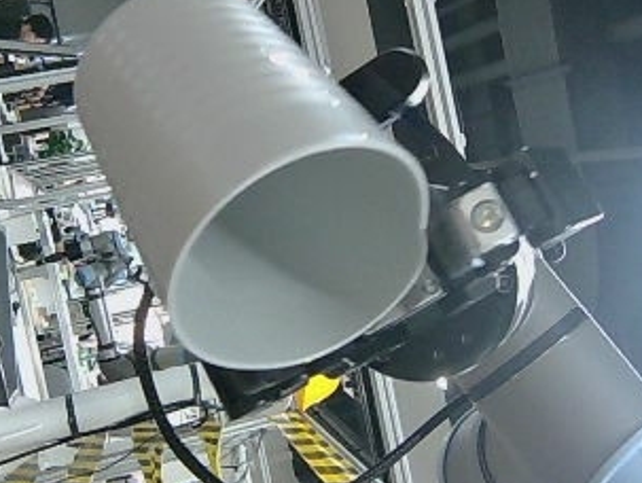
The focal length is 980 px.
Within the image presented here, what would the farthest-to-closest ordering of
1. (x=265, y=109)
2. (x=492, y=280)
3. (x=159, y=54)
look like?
(x=492, y=280) → (x=159, y=54) → (x=265, y=109)

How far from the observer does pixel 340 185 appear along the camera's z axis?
0.355 metres

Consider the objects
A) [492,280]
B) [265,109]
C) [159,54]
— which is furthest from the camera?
[492,280]

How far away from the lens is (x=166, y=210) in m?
0.314

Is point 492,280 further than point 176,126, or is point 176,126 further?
point 492,280

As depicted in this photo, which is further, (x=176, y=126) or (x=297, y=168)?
(x=297, y=168)

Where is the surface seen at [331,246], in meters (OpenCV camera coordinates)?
(0.004, 0.002, 0.364)

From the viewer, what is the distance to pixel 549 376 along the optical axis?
18.71 inches

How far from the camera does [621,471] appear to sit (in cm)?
46.0

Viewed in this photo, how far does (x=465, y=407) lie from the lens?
514 millimetres

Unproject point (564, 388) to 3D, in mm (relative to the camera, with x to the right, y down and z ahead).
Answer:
(117, 70, 472)

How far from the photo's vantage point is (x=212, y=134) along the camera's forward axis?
1.021 ft

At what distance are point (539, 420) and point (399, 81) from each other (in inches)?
7.04

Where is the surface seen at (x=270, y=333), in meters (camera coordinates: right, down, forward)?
(-0.018, 0.032, 0.348)

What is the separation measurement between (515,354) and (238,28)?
221 millimetres

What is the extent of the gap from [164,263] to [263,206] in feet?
0.223

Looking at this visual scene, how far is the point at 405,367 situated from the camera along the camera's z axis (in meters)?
0.405

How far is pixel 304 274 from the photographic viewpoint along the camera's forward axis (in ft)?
1.200

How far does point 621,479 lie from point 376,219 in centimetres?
20.0

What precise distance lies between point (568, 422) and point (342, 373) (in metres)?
0.136

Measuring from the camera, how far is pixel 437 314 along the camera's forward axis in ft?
1.311

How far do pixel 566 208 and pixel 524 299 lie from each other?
68 mm

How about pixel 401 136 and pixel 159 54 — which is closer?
pixel 159 54
